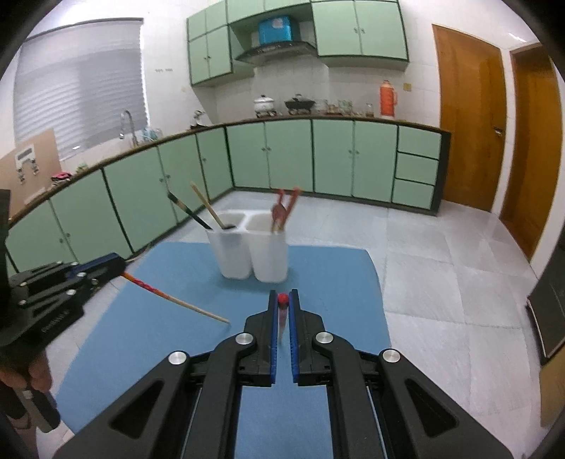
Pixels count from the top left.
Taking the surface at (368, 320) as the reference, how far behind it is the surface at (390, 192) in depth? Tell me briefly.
The surface at (390, 192) is 1.38 m farther back.

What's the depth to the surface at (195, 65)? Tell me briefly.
Looks like 1.77 m.

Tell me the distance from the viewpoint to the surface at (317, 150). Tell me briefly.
Somewhere near 1.79 m.

